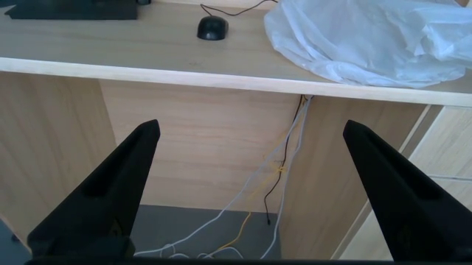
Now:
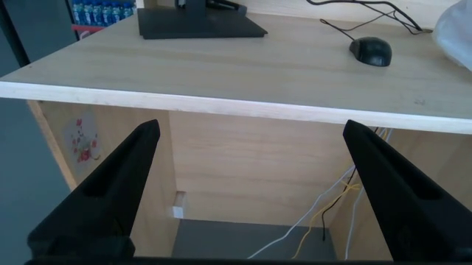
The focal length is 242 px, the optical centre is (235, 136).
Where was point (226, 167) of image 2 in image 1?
[165, 151]
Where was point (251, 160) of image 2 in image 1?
[187, 145]
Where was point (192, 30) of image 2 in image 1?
[67, 15]
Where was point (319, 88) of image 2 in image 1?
[118, 54]
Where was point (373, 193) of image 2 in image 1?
on the gripper
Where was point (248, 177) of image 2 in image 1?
[189, 162]
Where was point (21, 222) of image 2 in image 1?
out of view
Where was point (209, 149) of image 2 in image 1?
hidden
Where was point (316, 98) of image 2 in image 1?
[104, 60]
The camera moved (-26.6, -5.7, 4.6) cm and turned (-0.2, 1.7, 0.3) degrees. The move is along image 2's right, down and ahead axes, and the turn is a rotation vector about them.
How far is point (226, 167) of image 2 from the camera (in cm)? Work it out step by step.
In image 1: (165, 151)
Lens distortion: small
With the camera's turn undone = (165, 151) rotated by (0.2, -1.7, -0.3) degrees = (157, 151)
Parallax in x = 157 - 226 = -69 px
Pixels from centre = 157 - 235 = -78 px
Depth = (focal length * move right - pixels from centre * move ahead) / parallax = (242 * (-26.6) - (-78) * 4.6) / (-69) = (-6437.2 - (-358.8)) / (-69) = -6078.4 / (-69) = 88.1 cm
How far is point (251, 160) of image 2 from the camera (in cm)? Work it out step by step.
In image 1: (187, 145)
Lens distortion: small
With the camera's turn undone = (187, 145) rotated by (0.2, -1.7, -0.3) degrees = (180, 144)
Parallax in x = 180 - 251 = -71 px
Pixels from centre = 180 - 235 = -55 px
Depth = (focal length * move right - pixels from centre * move ahead) / parallax = (242 * (-26.6) - (-55) * 4.6) / (-71) = (-6437.2 - (-253)) / (-71) = -6184.2 / (-71) = 87.1 cm
